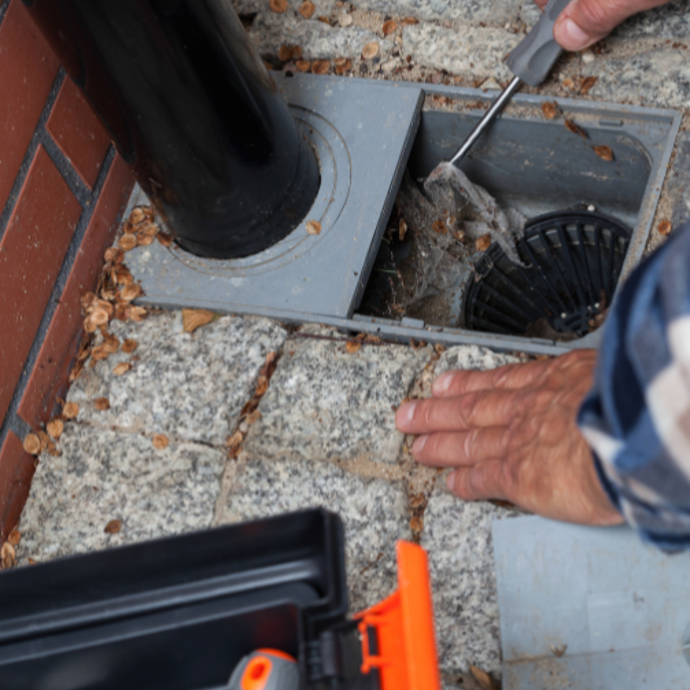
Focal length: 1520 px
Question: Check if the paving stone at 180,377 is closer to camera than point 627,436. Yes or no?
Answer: No

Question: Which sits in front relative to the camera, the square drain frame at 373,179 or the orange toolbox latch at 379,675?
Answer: orange toolbox latch

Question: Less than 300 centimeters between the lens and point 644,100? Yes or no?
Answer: Yes

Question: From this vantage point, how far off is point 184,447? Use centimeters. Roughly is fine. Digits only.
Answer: 98

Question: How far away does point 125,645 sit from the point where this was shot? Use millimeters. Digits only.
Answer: 767

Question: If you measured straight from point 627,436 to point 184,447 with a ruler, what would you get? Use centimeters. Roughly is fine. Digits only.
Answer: 41

